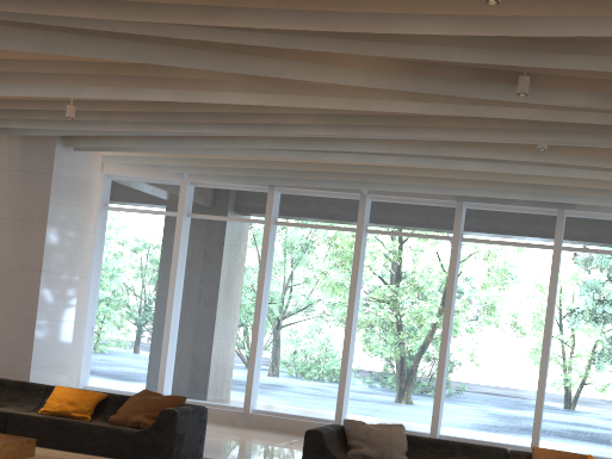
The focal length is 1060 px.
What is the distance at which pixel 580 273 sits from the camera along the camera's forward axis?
14330 mm

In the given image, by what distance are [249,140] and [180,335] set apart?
4665 millimetres

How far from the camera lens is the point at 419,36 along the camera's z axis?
291 inches

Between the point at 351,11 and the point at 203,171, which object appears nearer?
the point at 351,11

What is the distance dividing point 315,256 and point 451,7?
8.98 metres

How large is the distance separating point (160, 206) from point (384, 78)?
8.41 metres

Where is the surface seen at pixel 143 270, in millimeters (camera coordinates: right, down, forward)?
(-2466, 623, 16145)

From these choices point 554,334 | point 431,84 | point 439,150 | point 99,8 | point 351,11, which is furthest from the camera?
point 554,334

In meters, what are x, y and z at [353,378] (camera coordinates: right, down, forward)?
(0.68, 2.14, 15.04)

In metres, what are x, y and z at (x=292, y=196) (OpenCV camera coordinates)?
(-0.19, -0.48, 15.61)

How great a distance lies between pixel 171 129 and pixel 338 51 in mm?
4521

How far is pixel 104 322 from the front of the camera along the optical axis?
16.2 metres

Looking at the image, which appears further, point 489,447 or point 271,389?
point 271,389

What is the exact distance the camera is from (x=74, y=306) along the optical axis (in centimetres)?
1450

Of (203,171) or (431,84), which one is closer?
(431,84)

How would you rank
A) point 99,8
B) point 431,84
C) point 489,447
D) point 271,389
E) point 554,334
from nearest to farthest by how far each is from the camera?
point 99,8, point 431,84, point 489,447, point 554,334, point 271,389

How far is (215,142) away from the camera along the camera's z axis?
40.8ft

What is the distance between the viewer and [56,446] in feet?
35.2

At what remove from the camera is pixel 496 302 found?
14595mm

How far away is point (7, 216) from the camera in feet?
45.4

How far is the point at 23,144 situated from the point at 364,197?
4.67 meters

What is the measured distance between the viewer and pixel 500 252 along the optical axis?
1466 cm

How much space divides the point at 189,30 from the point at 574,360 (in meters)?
8.55
